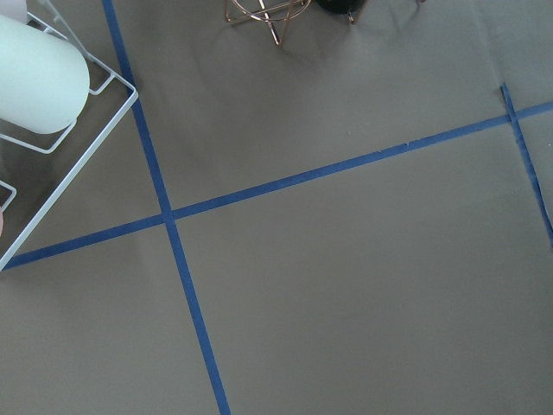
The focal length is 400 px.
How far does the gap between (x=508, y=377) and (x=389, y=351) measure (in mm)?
140

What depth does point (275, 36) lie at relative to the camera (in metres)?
0.434

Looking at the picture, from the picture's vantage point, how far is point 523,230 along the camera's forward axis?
453mm

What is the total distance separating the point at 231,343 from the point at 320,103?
0.269 metres

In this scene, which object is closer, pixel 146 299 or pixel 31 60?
pixel 31 60

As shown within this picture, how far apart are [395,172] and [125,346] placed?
33.1cm

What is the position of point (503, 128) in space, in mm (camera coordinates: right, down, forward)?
(260, -94, 461)

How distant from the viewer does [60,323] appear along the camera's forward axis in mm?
386

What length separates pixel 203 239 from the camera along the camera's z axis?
0.410 meters

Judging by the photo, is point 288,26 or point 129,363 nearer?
point 129,363

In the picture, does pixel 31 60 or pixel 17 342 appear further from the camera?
pixel 17 342

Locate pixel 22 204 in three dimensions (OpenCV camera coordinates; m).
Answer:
(-0.248, -0.005, 0.390)

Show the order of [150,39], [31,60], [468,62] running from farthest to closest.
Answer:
[468,62] > [150,39] > [31,60]

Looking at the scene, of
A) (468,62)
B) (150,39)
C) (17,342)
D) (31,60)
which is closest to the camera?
(31,60)

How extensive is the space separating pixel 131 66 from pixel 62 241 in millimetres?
191

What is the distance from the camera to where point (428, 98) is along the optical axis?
453mm

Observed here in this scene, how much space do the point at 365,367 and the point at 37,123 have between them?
377 millimetres

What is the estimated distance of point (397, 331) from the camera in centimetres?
42.7

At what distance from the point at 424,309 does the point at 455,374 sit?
78 mm

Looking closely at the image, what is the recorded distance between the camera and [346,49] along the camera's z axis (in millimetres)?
445

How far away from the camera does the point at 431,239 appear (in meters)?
0.440

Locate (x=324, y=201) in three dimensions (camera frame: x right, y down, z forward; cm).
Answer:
(5.1, -0.9, 42.9)

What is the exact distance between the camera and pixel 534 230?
1.493 feet
